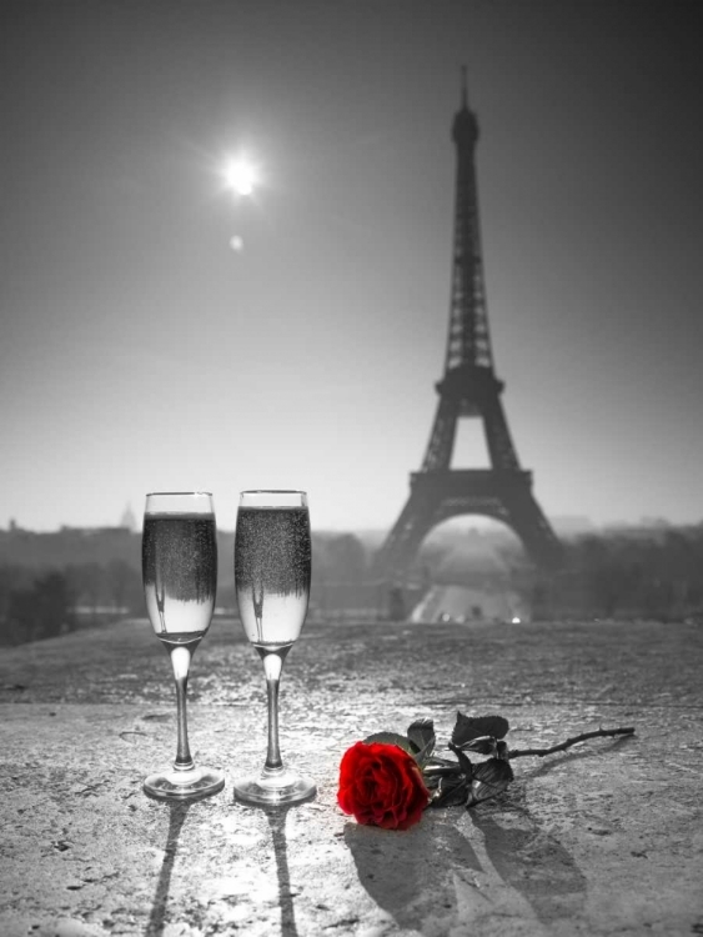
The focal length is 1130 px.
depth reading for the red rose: 70.4 cm.
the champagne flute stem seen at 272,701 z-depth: 79.5 cm.
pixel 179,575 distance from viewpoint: 82.4 cm.
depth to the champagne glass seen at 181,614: 82.1 cm.
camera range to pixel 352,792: 71.5 cm.
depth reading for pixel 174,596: 82.0 cm.
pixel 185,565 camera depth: 82.6 cm.
